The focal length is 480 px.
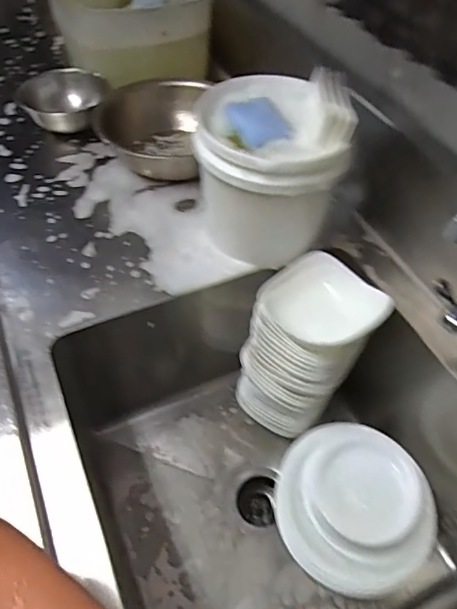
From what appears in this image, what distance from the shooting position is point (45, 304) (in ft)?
2.218

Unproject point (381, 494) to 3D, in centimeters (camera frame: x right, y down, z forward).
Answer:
(21.6, 27.0, 68.1)

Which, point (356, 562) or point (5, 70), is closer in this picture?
point (356, 562)

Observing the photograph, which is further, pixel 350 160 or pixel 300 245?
pixel 300 245

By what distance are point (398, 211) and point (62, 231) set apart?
57.6 cm

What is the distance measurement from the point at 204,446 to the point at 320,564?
29.9 centimetres

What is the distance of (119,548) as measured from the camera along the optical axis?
76.9 cm

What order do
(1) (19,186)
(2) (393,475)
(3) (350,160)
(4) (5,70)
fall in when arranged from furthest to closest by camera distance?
(4) (5,70)
(1) (19,186)
(2) (393,475)
(3) (350,160)

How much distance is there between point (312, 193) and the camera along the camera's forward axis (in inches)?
25.13

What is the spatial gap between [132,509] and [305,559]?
29.2cm

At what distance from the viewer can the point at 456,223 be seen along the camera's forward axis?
1.356 feet

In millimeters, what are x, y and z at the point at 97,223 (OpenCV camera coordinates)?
(-217, -134, 794)

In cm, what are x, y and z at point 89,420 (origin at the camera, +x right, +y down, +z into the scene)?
(-24.3, 20.2, 83.9)

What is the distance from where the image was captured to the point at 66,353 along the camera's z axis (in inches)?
26.60

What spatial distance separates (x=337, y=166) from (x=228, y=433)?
0.528 metres

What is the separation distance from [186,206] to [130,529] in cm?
54.7

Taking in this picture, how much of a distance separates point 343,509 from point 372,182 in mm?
544

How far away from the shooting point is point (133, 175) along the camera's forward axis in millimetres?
838

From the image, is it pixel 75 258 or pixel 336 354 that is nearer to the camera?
pixel 336 354

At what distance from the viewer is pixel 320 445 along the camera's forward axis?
2.417 ft

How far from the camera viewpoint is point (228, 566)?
76.3 cm

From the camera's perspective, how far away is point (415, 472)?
27.92 inches

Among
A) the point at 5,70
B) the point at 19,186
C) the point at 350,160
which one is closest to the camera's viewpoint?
the point at 350,160
